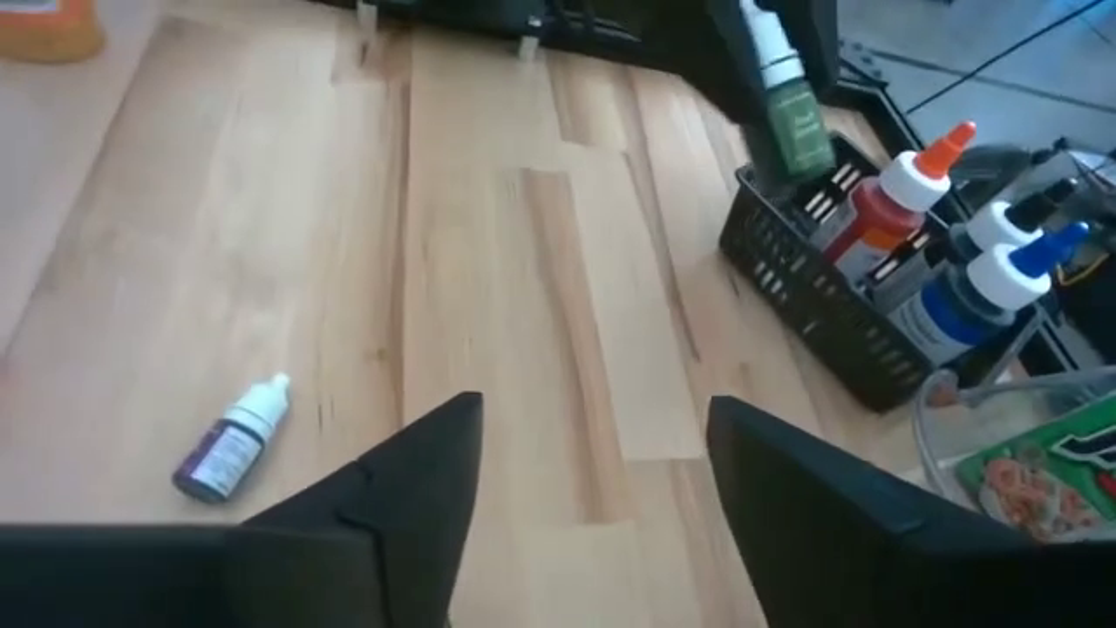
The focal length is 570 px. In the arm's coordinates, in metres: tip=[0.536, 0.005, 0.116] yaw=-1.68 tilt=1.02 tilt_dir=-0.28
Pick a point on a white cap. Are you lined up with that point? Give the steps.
White cap: at (257, 412)
Where the gripper would land if lowered straight down: (492, 563)
Gap right in the image: about -0.090 m
Gap up in the image: about 0.040 m
Image right, in the arm's axes = (cos(yaw), sin(yaw)) = (cos(-1.68), sin(-1.68)) = (-0.109, -0.994)
Image up, in the arm's axes = (-sin(yaw), cos(yaw)) = (0.994, -0.109)
Move = gap right * image right + gap up * image up = -0.090 * (-0.109, -0.994) + 0.040 * (0.994, -0.109) = (0.050, 0.085) m
Goal = tip + move = (0.536, 0.005) + (0.050, 0.085) = (0.586, 0.090) m
Length of the move = sqrt(0.050^2 + 0.085^2) = 0.099 m
Lined up (within 0.02 m)? 0.099 >= 0.02, so no
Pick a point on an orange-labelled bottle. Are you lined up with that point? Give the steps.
Orange-labelled bottle: at (53, 34)
Where the gripper would land if lowered straight down: (492, 563)
Gap right in the image: about -0.229 m
Gap up in the image: about 0.215 m
Image right, in the arm's axes = (cos(yaw), sin(yaw)) = (cos(-1.68), sin(-1.68)) = (-0.109, -0.994)
Image up, in the arm's axes = (-sin(yaw), cos(yaw)) = (0.994, -0.109)
Move = gap right * image right + gap up * image up = -0.229 * (-0.109, -0.994) + 0.215 * (0.994, -0.109) = (0.239, 0.204) m
Goal = tip + move = (0.536, 0.005) + (0.239, 0.204) = (0.775, 0.209) m
Length of the move = sqrt(0.239^2 + 0.204^2) = 0.314 m
Lined up (within 0.02 m)? 0.314 >= 0.02, so no
